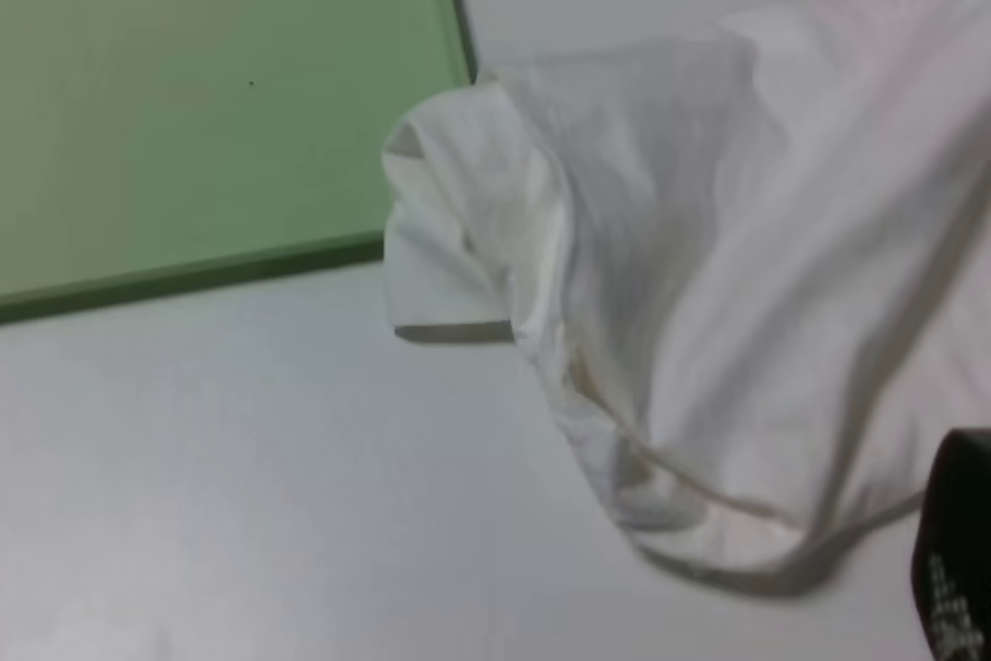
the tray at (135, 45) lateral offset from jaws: Left 3.4 in.
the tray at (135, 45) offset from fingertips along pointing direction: 10.0 in.
